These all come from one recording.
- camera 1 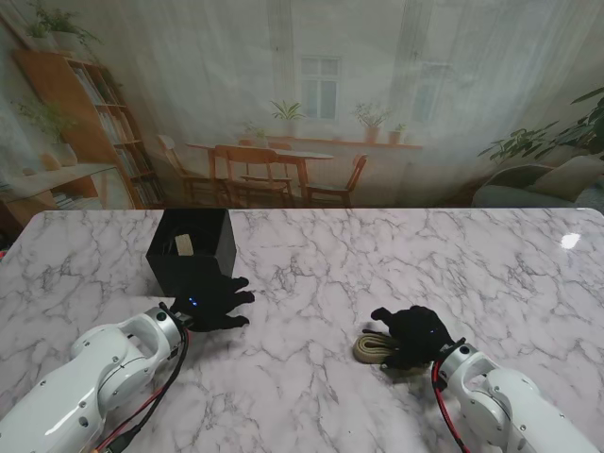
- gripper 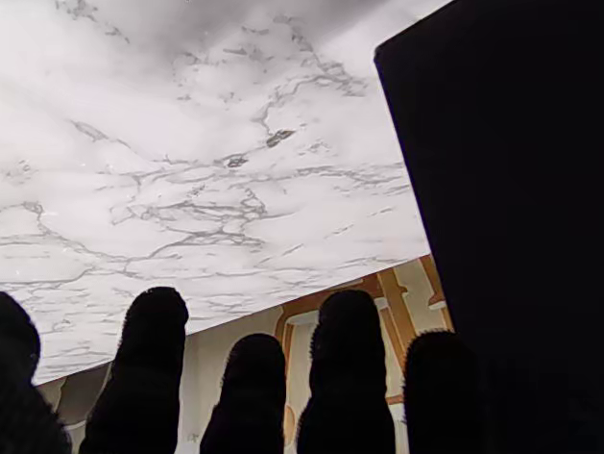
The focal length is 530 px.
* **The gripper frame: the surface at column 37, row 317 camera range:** 42 centimetres
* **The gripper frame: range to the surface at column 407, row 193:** 33 centimetres
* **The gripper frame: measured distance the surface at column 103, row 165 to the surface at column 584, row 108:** 17 centimetres
